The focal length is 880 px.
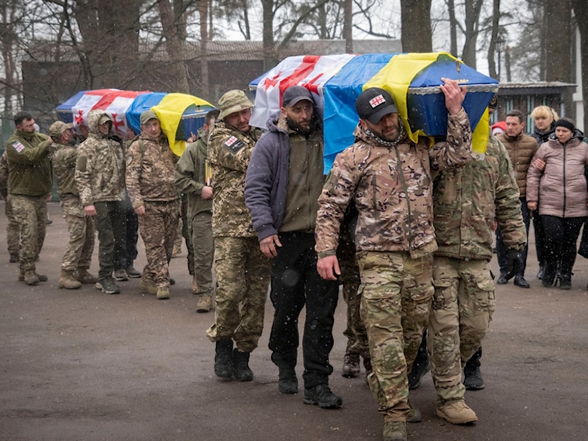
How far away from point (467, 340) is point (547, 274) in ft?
16.4

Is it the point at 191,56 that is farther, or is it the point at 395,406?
the point at 191,56

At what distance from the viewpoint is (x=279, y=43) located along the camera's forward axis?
102 feet

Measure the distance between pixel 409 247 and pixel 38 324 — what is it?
4800 mm

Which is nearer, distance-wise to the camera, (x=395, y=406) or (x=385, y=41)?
(x=395, y=406)

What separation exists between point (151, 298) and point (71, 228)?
1518 mm

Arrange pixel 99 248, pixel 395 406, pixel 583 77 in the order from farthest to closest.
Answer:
pixel 583 77 > pixel 99 248 > pixel 395 406

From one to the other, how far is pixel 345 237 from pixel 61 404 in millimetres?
2162

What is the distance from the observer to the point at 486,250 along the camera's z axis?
546 centimetres

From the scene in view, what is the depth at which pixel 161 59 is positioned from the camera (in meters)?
23.2

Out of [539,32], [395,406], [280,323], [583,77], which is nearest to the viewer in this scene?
[395,406]

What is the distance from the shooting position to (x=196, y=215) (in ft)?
29.7

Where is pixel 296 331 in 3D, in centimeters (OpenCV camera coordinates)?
(2, 75, 596)

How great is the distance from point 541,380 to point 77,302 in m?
5.47

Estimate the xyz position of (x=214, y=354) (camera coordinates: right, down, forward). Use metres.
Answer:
(-0.65, 1.09, 7.21)

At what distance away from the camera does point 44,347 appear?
7573 mm

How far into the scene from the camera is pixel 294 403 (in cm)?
575

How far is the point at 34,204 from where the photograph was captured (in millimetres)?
11083

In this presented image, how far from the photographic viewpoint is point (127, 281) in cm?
1118

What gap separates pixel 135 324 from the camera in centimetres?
850

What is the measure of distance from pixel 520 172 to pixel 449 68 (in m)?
5.26

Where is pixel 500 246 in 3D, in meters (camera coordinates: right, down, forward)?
(2.44, 0.31, 10.44)

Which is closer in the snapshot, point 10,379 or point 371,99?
point 371,99
